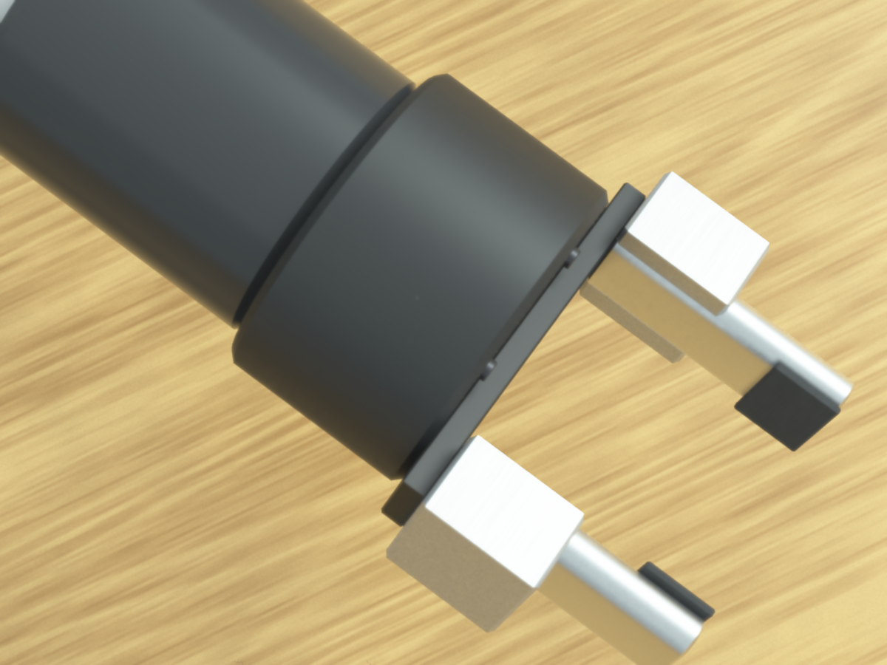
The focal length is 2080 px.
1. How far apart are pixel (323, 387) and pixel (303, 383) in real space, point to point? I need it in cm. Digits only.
0.5
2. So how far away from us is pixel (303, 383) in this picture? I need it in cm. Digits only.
43.0
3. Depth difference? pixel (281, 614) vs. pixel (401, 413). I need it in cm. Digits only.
24.4
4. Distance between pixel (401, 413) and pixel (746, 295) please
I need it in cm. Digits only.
28.2
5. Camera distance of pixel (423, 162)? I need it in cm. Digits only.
41.7
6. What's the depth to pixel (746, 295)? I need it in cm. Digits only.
68.0
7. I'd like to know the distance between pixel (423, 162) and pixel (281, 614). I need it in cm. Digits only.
28.1
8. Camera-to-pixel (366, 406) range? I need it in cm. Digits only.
42.4
